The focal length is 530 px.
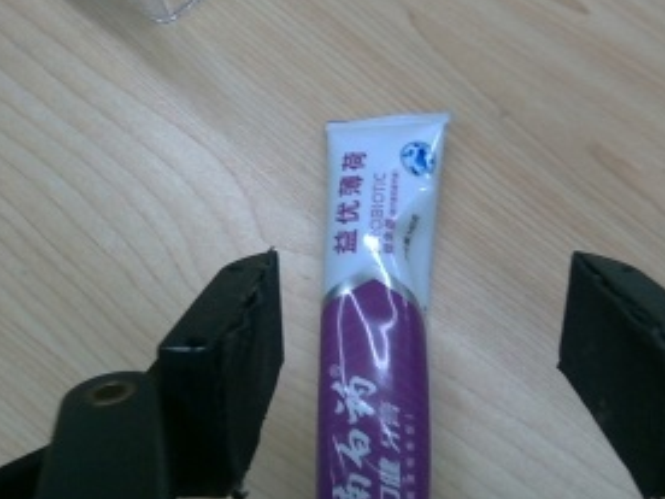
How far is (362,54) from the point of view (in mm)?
211

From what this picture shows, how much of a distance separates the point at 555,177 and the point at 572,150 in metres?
0.014

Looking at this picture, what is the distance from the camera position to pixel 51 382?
0.578 ft

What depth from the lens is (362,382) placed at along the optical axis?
0.498ft

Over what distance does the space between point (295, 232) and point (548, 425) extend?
4.27 inches

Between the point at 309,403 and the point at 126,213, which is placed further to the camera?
the point at 126,213

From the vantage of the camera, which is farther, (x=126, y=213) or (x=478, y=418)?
(x=126, y=213)

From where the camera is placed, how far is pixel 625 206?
0.618ft

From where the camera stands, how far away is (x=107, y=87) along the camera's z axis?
0.687 ft

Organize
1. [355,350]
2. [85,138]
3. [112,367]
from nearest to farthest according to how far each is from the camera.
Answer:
[355,350] < [112,367] < [85,138]

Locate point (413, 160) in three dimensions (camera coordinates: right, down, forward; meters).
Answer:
(0.028, -0.030, 0.176)

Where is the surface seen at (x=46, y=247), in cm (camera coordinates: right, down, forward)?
(-9.8, -0.1, 19.0)

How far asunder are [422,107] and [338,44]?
0.143 ft

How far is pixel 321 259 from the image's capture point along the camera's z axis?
0.611 ft

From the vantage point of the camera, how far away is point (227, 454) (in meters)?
0.071

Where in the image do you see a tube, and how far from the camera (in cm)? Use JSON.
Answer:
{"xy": [377, 329], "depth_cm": 15.7}

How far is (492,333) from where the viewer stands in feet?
0.578

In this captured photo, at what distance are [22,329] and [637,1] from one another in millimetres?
271
